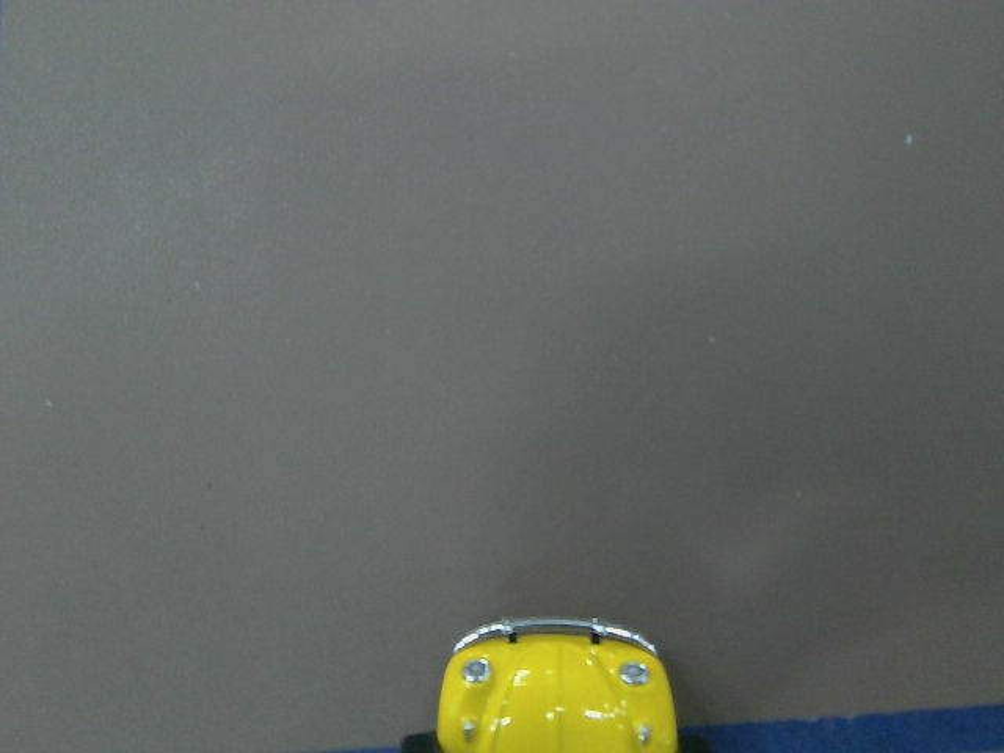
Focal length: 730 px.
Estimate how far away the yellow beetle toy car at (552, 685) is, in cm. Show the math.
True size ≈ 4.4 cm
Opposite edges: (443, 685), (669, 685)
Size in the image = 669 - 443 = 226 px
Depth = focal length × true size / size in the image = 730 × 4.4 / 226 = 14.2 cm
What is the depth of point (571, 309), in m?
0.183
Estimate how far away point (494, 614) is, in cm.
17.2
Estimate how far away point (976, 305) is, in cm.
18.1
